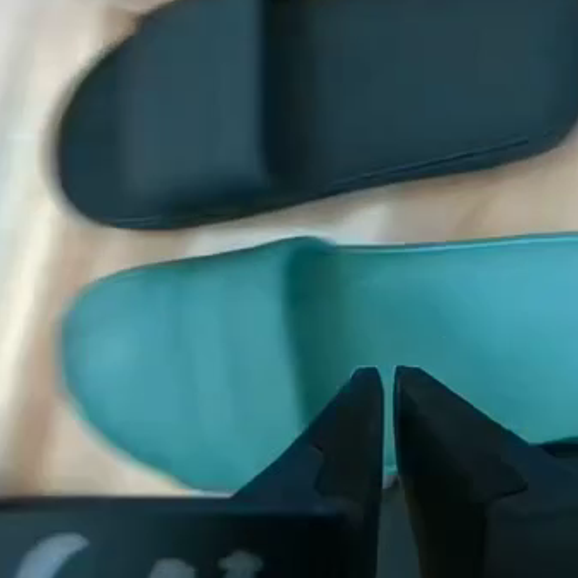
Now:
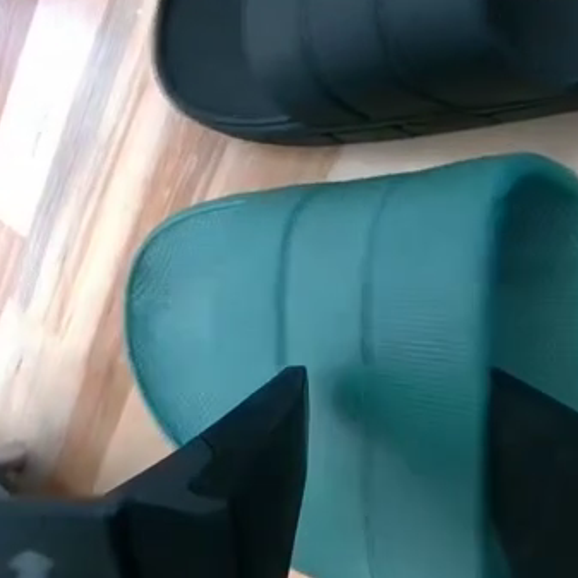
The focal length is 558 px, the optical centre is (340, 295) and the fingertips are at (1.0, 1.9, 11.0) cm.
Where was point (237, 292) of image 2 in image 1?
[149, 335]
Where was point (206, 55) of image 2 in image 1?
[97, 180]
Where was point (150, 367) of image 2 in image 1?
[86, 396]
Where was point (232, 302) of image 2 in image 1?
[146, 342]
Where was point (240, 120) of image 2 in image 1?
[129, 220]
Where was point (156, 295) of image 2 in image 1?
[84, 347]
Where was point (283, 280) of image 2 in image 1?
[180, 323]
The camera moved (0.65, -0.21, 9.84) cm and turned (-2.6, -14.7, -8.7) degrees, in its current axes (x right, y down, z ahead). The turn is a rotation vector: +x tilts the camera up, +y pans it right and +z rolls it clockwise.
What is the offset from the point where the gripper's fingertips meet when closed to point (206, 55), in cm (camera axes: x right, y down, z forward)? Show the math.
Same point in image 1: (97, 180)
Lens distortion: small
With the camera's turn undone = (97, 180) rotated by (2.6, 14.7, 8.7) degrees = (271, 139)
Disparity in y = 139 - 55 = 84 px
Pixels from centre = 139 - 295 = -156 px
Depth = (focal length * move down - pixels from centre * move ahead) / disparity = (558 * (-0.21) - (-156) * 9.84) / 84 = (-117.18 - (-1535.04)) / 84 = 1417.86 / 84 = 16.9 cm
Right of the camera = (x - centre x) * depth / focal length = (206 - 340) * 16.9 / 558 = -4.1 cm
Down from the camera = (y - centre y) * depth / focal length = (55 - 295) * 16.9 / 558 = -7.3 cm
Offset = (right, down, depth) - fingertips = (-4.1, -7.3, 16.9) - (1.0, 1.9, 11.0) = (-5.1, -9.2, 5.9) cm
Between the fingers? no
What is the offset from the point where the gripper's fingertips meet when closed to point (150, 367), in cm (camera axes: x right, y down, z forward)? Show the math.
Same point in image 1: (86, 396)
Lens distortion: small
With the camera's turn undone = (86, 396) rotated by (2.6, 14.7, 8.7) degrees = (235, 337)
Disparity in x = 235 - 150 = 85 px
Pixels from centre = 235 - 340 = -105 px
Depth = (focal length * move right - pixels from centre * move ahead) / disparity = (558 * 0.65 - (-105) * 9.84) / 85 = (362.7 - (-1033.2)) / 85 = 1395.9 / 85 = 16.4 cm
Right of the camera = (x - centre x) * depth / focal length = (150 - 340) * 16.4 / 558 = -5.6 cm
Down from the camera = (y - centre y) * depth / focal length = (367 - 295) * 16.4 / 558 = 2.1 cm
Offset = (right, down, depth) - fingertips = (-5.6, 2.1, 16.4) - (1.0, 1.9, 11.0) = (-6.6, 0.2, 5.4) cm
Between the fingers? no
